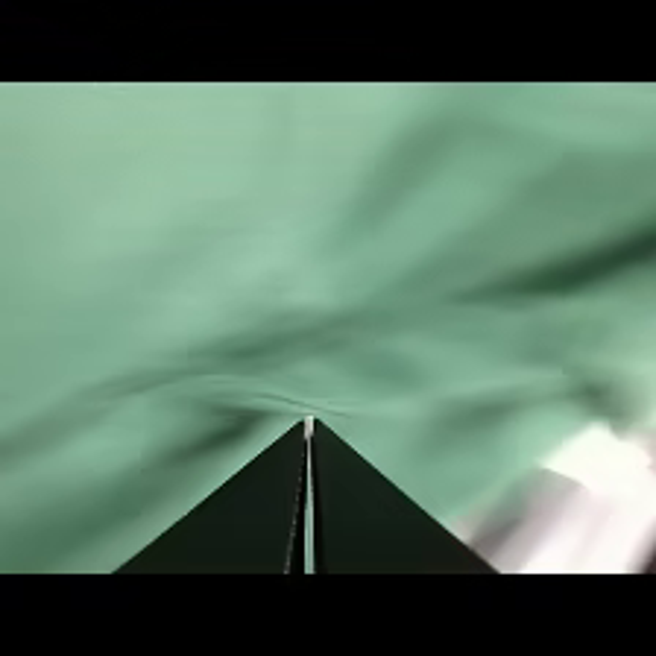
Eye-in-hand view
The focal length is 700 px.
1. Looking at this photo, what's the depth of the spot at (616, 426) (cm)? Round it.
Close to 44 cm.
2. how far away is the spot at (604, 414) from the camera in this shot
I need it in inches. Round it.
Roughly 17 in from the viewpoint.
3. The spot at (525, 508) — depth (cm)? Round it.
Roughly 39 cm.
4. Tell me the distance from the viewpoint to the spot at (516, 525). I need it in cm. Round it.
Looks like 39 cm.
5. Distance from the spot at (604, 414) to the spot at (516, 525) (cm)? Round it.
approx 9 cm
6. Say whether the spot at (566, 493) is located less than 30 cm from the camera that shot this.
Nope.
